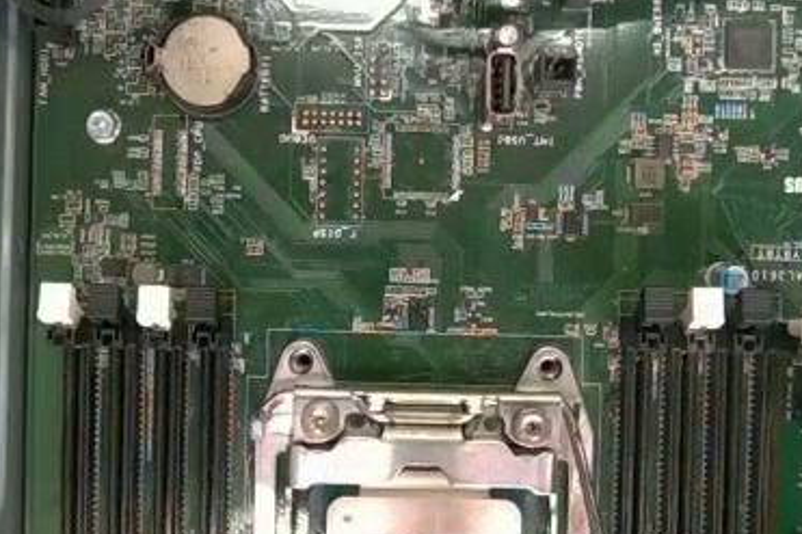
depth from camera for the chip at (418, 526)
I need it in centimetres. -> 18.5 cm
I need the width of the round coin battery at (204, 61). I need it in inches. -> 0.9 in
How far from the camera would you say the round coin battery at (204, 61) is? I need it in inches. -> 7.4 in
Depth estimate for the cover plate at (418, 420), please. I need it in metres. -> 0.187 m
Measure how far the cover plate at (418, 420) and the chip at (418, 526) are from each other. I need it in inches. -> 0.9 in
